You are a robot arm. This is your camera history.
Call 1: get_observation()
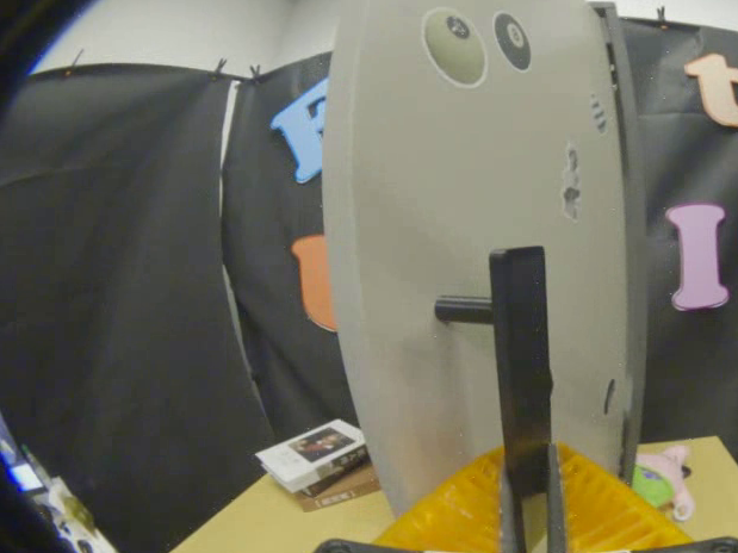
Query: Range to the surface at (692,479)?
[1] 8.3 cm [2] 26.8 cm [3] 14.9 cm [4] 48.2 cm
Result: 4
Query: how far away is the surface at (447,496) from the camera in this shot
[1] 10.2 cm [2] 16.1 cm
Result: 1
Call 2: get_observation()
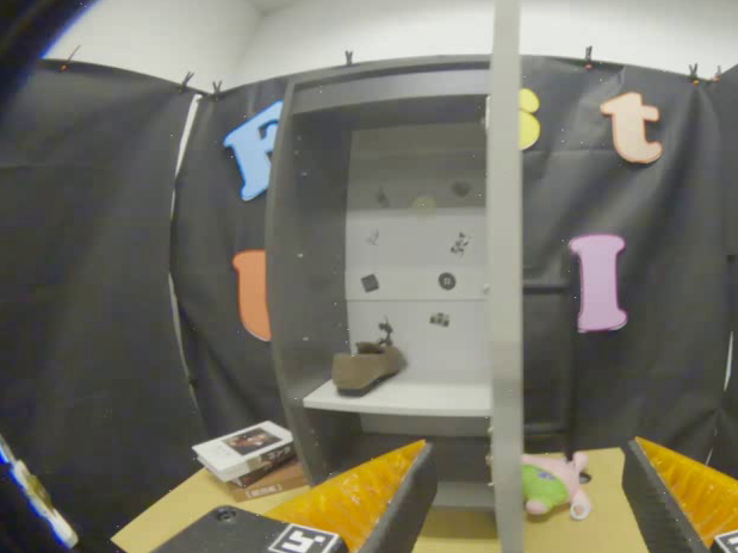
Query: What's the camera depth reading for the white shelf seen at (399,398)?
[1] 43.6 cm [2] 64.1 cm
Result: 2
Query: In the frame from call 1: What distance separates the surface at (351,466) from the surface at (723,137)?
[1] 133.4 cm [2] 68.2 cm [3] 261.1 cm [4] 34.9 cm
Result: 1
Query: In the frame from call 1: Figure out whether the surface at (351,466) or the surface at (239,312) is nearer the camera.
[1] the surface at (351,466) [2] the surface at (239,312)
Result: 1
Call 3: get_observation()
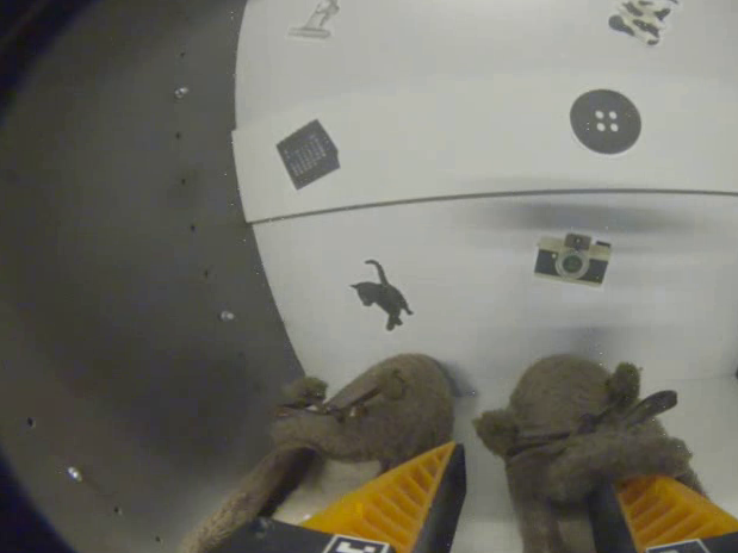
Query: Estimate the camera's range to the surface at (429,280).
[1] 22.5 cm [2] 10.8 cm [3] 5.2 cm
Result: 1
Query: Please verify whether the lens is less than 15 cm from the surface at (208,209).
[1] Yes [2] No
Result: 2
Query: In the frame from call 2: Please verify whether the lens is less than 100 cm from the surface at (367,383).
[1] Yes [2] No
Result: 1
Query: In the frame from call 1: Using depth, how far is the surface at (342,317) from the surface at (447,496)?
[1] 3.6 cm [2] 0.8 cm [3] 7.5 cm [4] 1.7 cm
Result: 3
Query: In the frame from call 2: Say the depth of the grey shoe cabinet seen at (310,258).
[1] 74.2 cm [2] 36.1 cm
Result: 1
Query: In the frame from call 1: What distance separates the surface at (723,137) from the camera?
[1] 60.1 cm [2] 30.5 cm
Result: 1
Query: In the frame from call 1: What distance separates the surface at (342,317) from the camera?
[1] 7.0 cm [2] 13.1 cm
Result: 2
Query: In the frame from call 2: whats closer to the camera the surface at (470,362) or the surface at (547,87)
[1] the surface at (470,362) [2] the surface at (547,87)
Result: 1
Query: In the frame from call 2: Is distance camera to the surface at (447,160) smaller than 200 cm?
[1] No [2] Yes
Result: 2
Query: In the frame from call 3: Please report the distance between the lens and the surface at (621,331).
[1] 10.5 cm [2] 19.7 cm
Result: 2
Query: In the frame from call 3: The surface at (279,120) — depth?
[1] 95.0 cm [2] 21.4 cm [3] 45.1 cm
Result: 2
